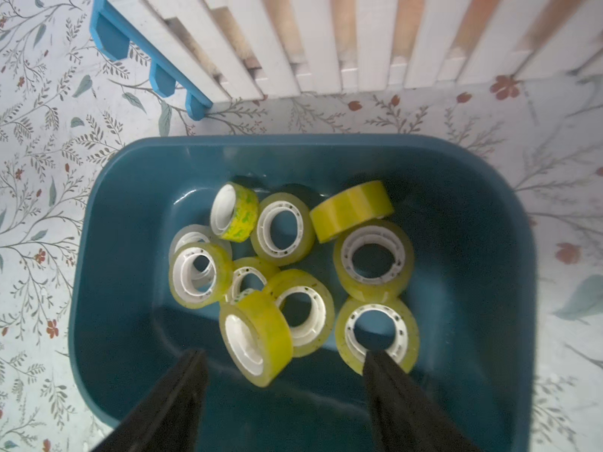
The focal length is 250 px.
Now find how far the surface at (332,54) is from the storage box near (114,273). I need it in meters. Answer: It comes to 0.206 m.
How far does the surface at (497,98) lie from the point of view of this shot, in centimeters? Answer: It's roughly 17.1 cm from the lens.
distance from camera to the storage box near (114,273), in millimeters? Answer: 177 mm, roughly.
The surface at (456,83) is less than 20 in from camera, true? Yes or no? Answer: Yes
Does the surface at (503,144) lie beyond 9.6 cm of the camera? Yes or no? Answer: Yes
